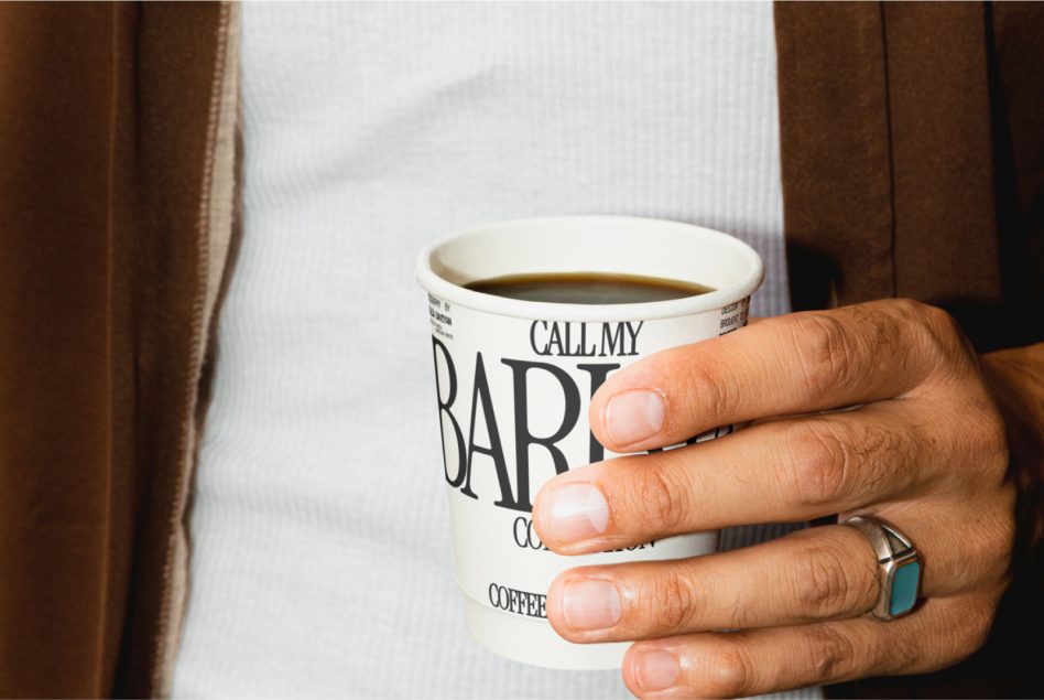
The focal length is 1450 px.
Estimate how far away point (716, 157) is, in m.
0.419
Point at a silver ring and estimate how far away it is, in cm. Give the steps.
Position in the image: (891, 567)
Endpoints: (874, 517), (905, 613)
Apparent size = sqrt((905 - 874)**2 + (613 - 517)**2) = 101 px
Actual size ~ 2.4 cm
Distance = focal length * actual size / apparent size = 1450 * 2.4 / 101 = 34.5 cm
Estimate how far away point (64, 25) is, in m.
0.423
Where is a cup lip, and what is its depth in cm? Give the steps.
Position in the image: (586, 310)
Endpoints: (414, 273), (761, 280)
Apparent size = sqrt((761 - 414)**2 + (280 - 273)**2) = 347 px
Actual size ~ 7.3 cm
Distance = focal length * actual size / apparent size = 1450 * 7.3 / 347 = 30.5 cm
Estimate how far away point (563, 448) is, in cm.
31.3
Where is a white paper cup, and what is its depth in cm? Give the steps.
Position in the image: (552, 391)
Endpoints: (482, 643), (605, 216)
Apparent size = sqrt((605 - 482)**2 + (643 - 216)**2) = 444 px
Actual size ~ 9.9 cm
Distance = focal length * actual size / apparent size = 1450 * 9.9 / 444 = 32.3 cm
